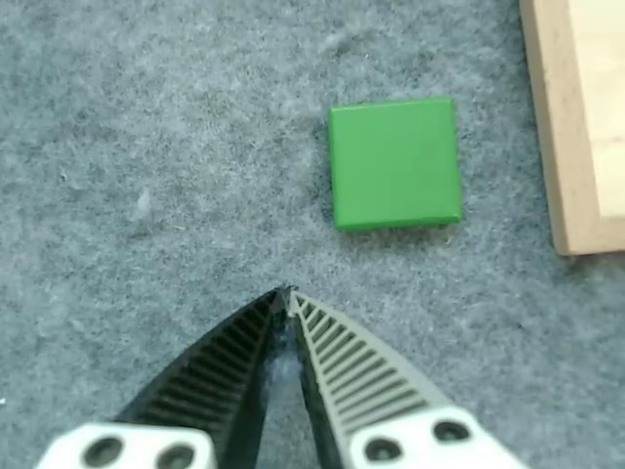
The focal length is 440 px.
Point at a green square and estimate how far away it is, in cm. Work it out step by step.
Position in the image: (395, 164)
Opposite edges: (331, 168), (457, 159)
Span in the image = √((457 - 331)² + (168 - 159)²) = 126 px
Actual span ≈ 3.4 cm
Distance = focal length · actual span / span in the image = 440 · 3.4 / 126 = 11.9 cm
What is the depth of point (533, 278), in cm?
12.5
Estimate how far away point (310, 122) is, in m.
0.13
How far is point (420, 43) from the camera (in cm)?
13.2
